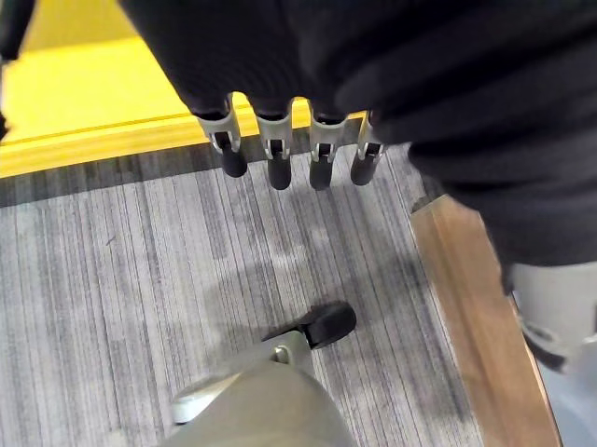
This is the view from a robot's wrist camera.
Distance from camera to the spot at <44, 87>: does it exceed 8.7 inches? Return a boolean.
True

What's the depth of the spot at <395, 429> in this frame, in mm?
564 millimetres.

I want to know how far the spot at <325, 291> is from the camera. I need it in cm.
59.6 centimetres.

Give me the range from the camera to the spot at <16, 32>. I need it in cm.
11.9 centimetres.

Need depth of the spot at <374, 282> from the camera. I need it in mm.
606 millimetres.

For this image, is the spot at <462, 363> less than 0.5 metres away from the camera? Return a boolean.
False

